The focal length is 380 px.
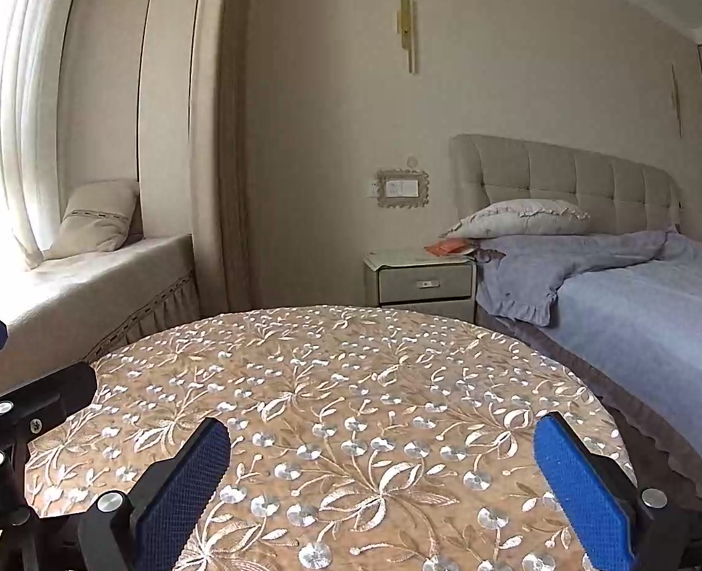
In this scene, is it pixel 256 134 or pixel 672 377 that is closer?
pixel 672 377

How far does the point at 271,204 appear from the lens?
1.83 meters

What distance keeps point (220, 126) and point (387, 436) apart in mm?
1260

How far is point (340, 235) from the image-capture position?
6.328ft

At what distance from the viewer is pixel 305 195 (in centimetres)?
185.2

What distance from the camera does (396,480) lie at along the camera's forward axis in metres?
0.29

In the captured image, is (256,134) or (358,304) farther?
(358,304)

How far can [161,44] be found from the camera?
48.36 inches

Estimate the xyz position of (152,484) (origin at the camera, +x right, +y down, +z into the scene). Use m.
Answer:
(-0.048, 0.045, 0.071)

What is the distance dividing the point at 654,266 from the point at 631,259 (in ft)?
0.44

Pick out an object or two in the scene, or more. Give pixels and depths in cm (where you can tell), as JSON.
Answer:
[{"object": "nightstand", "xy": [423, 277], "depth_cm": 166.4}, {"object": "cushioned window seat", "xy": [95, 283]}]

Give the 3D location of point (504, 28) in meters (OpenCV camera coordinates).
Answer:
(0.852, -1.547, 1.729)

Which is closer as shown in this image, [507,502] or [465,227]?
[507,502]

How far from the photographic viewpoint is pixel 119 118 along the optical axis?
1.32 m

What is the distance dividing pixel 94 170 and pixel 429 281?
162.5cm

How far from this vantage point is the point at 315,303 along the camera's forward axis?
1.99 meters

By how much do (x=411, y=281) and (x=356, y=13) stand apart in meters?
1.46

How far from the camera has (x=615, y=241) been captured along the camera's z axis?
147.0cm
